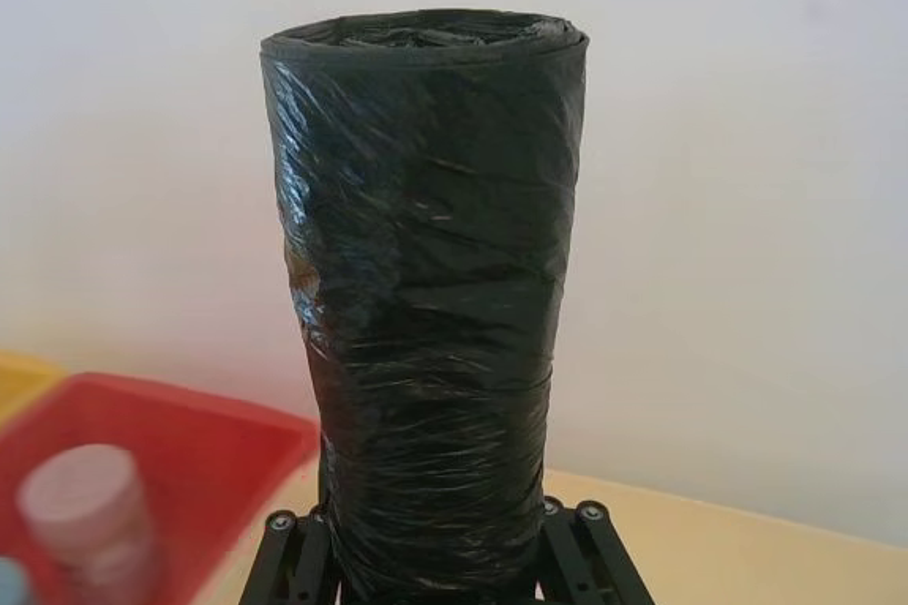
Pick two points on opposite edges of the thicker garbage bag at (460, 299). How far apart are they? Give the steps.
Physical size ≈ 4.0 cm
Edge pixels: (298, 310), (561, 293)
Size in the image = √((561 - 298)² + (310 - 293)²) = 264 px
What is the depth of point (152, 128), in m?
0.41
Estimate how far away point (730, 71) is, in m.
0.24
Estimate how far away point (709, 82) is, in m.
0.25
